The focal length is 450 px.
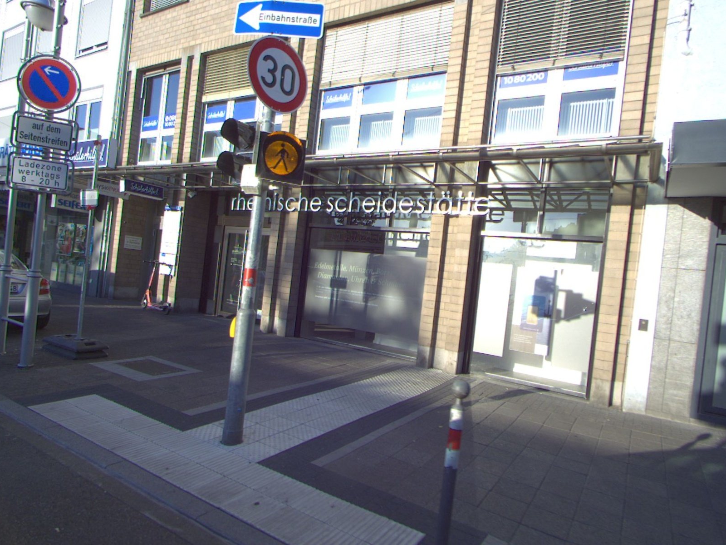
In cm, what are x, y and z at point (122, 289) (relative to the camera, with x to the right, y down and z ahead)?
(-683, 48, 1305)

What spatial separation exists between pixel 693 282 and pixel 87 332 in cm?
954

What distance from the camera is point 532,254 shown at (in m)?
8.15

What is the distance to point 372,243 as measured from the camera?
18.8m

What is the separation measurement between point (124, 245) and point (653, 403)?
514 inches

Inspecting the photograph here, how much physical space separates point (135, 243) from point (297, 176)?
11397mm

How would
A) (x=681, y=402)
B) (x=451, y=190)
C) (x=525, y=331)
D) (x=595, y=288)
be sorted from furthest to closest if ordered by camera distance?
(x=451, y=190) > (x=525, y=331) > (x=595, y=288) > (x=681, y=402)

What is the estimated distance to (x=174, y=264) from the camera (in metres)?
11.3

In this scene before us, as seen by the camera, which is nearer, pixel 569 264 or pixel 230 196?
pixel 569 264

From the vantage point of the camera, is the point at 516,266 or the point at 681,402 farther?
the point at 516,266

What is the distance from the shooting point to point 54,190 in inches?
218

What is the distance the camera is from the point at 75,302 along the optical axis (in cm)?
1189

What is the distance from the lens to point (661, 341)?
5.67 meters

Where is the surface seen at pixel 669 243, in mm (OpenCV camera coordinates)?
(4017, -362, 5716)

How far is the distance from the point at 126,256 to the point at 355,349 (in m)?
8.04

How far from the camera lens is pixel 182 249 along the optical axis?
37.5 feet

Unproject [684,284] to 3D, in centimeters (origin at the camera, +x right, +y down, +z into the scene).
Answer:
(413, 15, 559)

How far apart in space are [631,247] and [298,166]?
494 cm

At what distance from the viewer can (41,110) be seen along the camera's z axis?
5535mm

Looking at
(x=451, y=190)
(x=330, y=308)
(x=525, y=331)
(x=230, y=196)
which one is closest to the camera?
(x=525, y=331)

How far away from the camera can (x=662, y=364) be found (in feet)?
18.6

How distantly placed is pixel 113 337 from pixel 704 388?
8.97 m

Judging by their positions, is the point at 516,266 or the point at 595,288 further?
the point at 516,266
